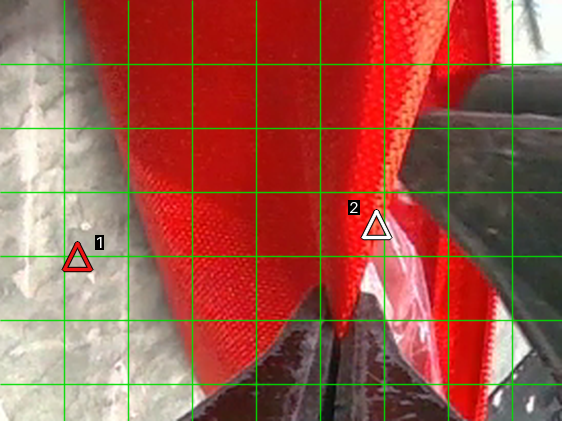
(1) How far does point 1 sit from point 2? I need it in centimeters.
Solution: ~12.7cm
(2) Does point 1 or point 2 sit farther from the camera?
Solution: Point 1
